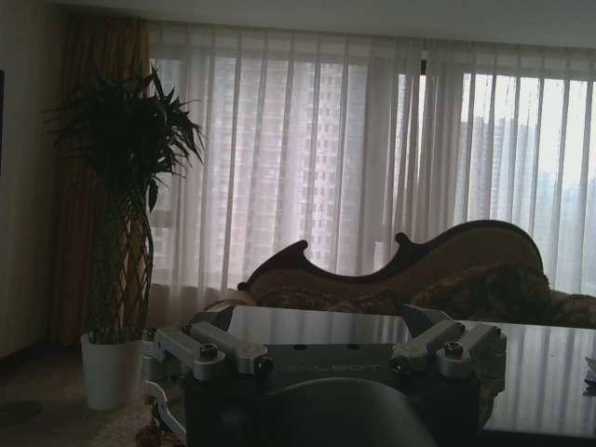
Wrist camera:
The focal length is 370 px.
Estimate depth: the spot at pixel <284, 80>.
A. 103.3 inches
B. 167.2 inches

A

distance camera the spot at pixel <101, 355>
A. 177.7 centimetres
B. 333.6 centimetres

A

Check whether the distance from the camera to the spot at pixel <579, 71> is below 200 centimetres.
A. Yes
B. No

B

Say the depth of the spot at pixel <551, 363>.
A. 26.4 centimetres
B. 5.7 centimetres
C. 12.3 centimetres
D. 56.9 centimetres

D

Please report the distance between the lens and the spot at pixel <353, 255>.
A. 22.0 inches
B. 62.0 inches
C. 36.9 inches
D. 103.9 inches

D

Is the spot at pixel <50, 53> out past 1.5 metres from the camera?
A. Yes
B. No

A

